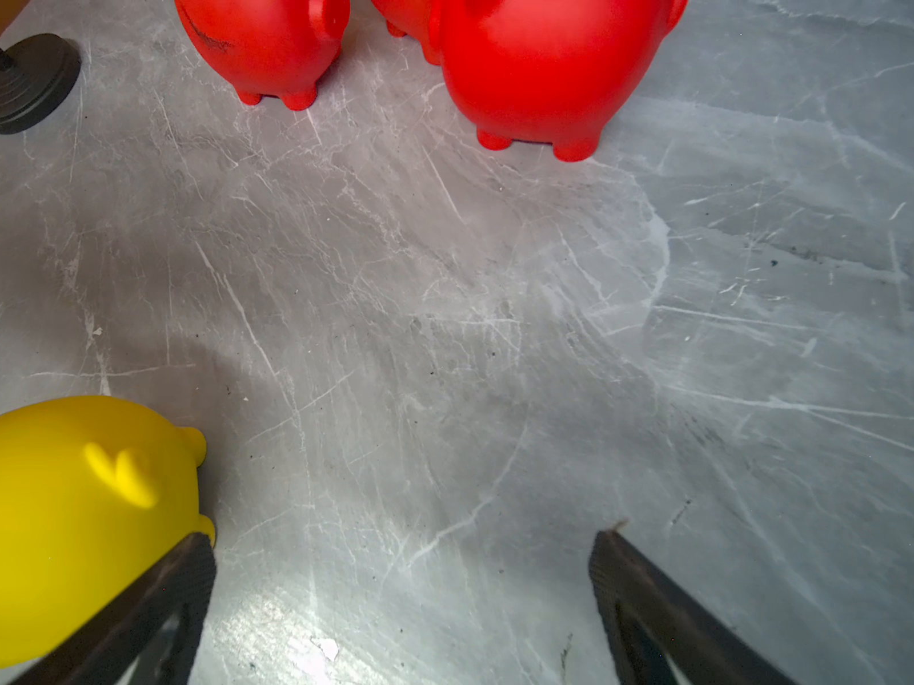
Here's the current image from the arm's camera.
What's the approach-axis offset to the gripped red piggy bank @ (x=271, y=44) from the fingertips? Give it in cm.
Answer:
Approximately 23.7 cm
How far to the left or right of where the gripper is pointing is the gripped red piggy bank @ (x=271, y=44)? Give it in cm.
Answer:
8.7 cm to the left
wrist view, fingers at the gripped red piggy bank @ (x=271, y=44), up or down?
Answer:
Up
